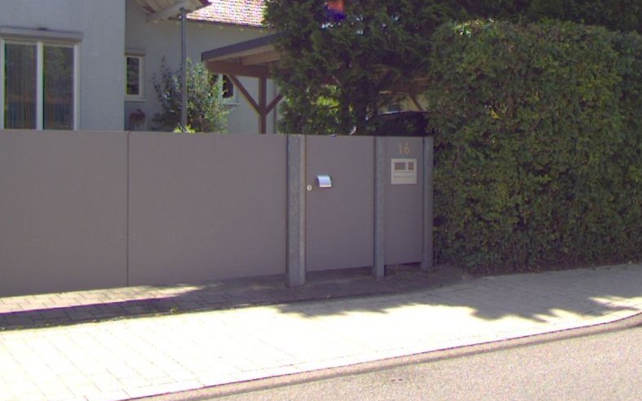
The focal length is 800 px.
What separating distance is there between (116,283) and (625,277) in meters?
5.24

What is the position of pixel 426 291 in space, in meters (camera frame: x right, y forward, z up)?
(1.04, 7.90, -0.85)

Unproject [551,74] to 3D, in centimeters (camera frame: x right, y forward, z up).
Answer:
(262, 905, 138)

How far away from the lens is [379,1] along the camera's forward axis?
1049 cm

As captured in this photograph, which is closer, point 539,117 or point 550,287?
point 550,287

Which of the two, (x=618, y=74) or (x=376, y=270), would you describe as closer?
(x=376, y=270)

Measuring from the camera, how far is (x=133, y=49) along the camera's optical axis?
21.9 m

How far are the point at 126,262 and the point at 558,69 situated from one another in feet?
17.0

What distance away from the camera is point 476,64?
8765 mm

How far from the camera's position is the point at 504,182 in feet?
29.8

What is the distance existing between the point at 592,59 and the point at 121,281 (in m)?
5.85

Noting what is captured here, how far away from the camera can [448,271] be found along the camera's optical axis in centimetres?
875

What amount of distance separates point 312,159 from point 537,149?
2631 mm

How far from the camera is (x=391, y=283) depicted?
8448 millimetres

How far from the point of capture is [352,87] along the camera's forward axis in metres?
11.2

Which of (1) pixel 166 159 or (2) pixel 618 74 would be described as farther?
(2) pixel 618 74

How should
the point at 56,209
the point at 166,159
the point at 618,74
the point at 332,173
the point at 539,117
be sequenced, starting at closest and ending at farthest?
the point at 56,209, the point at 166,159, the point at 332,173, the point at 539,117, the point at 618,74

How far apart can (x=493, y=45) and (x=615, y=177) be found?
8.95ft

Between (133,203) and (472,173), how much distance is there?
12.8 ft

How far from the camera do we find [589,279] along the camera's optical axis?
8.40 metres

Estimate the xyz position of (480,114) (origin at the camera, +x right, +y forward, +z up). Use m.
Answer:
(1.77, 8.87, 0.92)

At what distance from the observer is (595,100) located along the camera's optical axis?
31.0 feet

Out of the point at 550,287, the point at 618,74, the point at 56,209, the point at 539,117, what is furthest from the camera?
the point at 618,74
